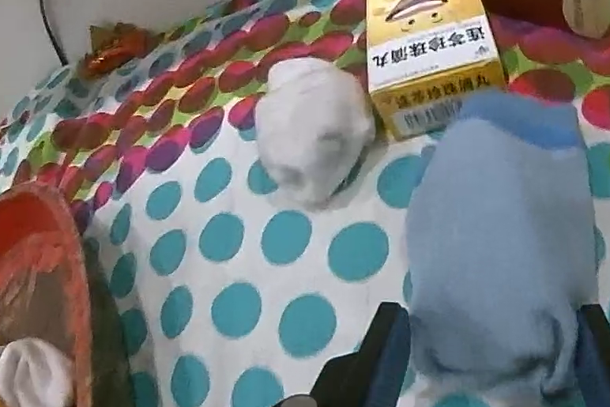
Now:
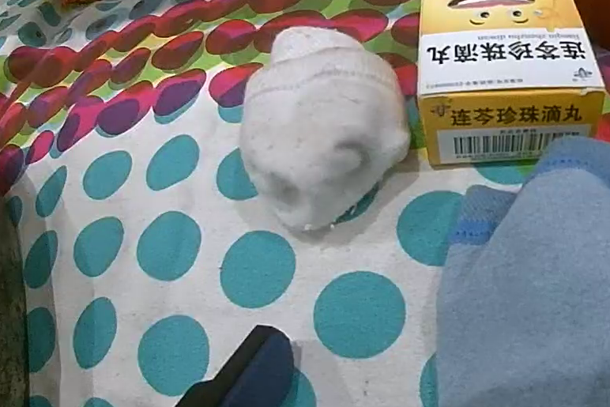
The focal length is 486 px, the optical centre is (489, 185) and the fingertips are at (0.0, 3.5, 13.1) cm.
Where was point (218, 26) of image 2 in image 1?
[225, 69]
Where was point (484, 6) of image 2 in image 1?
[411, 15]
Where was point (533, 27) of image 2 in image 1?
[446, 23]
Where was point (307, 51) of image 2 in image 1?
[292, 77]
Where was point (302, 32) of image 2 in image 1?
[287, 63]
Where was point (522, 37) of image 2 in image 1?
[438, 33]
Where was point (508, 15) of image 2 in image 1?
[428, 18]
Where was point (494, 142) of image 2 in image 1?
[433, 113]
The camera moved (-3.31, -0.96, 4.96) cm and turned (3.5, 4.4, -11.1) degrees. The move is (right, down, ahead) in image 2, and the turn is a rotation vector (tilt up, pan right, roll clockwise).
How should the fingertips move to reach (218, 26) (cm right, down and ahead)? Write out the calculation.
Match in image 1: (225, 69)
Lens distortion: too large to triangulate
Depth ≈ 19.8 cm
Right of the camera ≈ -13.0 cm
Down from the camera ≈ -7.6 cm
From the fingertips = (right, down, depth) - fingertips = (-13.0, -7.6, 19.8) - (0.0, 3.5, 13.1) = (-13.0, -11.1, 6.7) cm
Would the fingertips close on that exact spot? no
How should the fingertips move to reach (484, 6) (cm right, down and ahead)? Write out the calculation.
Match in image 1: (411, 15)
Lens distortion: small
Without the rotation = (411, 15) rotated by (-3.5, -4.4, 11.1) degrees = (406, 30)
Parallax in x = 406 - 484 = -78 px
Pixels from centre = 406 - 489 = -83 px
Depth = (focal length × move right - pixels from centre × move ahead) / parallax = (486 × (-3.31) - (-83) × 4.96) / (-78) = (-1608.66 - (-411.68)) / (-78) = -1196.98 / (-78) = 15.3 cm
Right of the camera ≈ -0.1 cm
Down from the camera ≈ -6.0 cm
From the fingertips = (right, down, depth) - fingertips = (-0.1, -6.0, 15.3) - (0.0, 3.5, 13.1) = (-0.1, -9.5, 2.2) cm
Would the fingertips close on that exact spot? no
